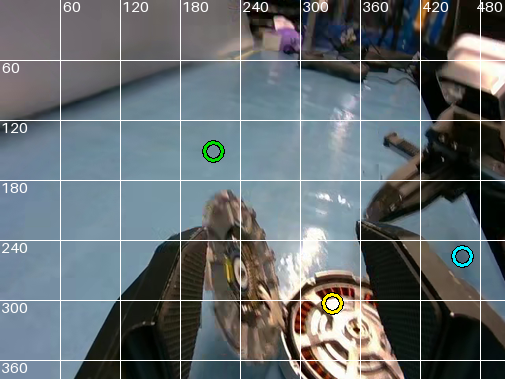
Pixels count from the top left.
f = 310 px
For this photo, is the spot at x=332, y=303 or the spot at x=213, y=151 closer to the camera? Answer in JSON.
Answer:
{"estimate": "spot at x=332, y=303"}
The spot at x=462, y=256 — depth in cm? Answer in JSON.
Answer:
{"estimate_cm": 29.3}
